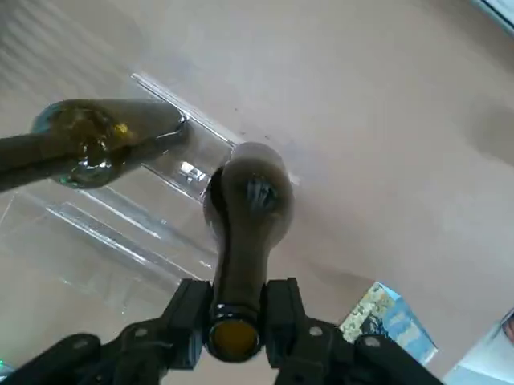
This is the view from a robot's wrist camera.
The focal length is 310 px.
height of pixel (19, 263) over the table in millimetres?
0mm.
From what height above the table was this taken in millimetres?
482mm.
